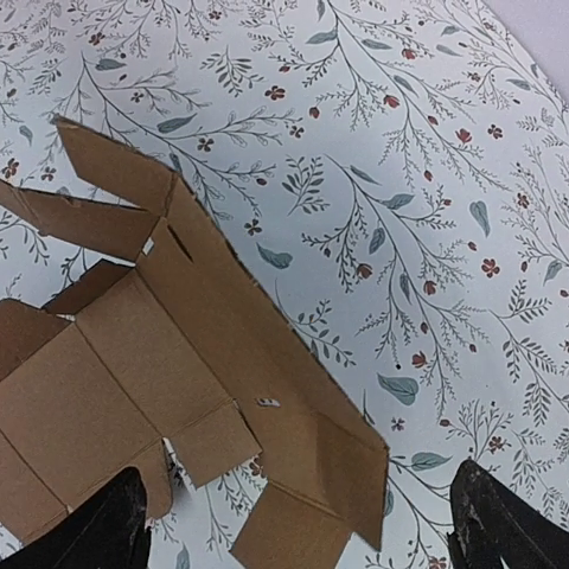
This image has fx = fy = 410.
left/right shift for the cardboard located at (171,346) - 3 inches left
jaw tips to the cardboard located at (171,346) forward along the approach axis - 6 inches
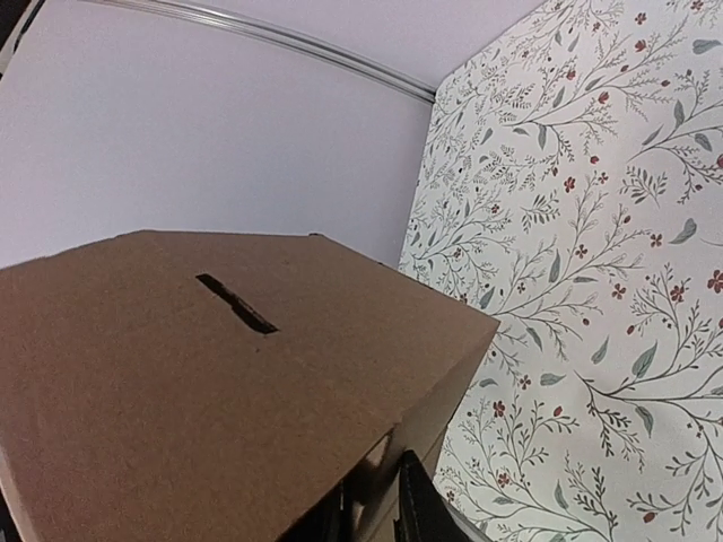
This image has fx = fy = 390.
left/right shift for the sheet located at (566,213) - 8 inches right
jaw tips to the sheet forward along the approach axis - 11 inches
